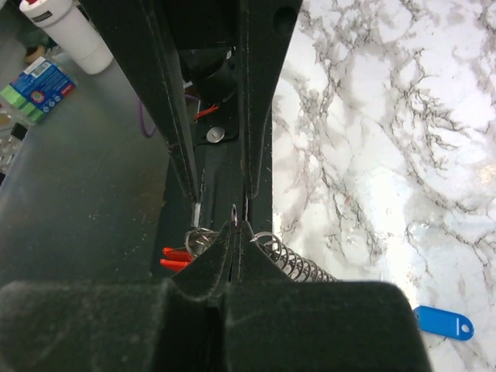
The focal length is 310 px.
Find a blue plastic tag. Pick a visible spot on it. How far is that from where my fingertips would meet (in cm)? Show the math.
Where the fingertips would meet: at (237, 227), depth: about 14.9 cm
Blue plastic tag: at (435, 321), depth: about 27.0 cm
Forward = object depth - fingertip depth = 27.0 - 14.9 = 12.1 cm
Right of the fingertips: about 17.2 cm
Down from the fingertips: about 10.0 cm
Straight-line distance = sqrt(forward^2 + right^2 + down^2) = sqrt(12.1^2 + 17.2^2 + 10.0^2) = 23.3 cm
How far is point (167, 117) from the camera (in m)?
0.12
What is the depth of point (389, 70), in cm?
42.6
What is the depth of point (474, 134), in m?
0.34
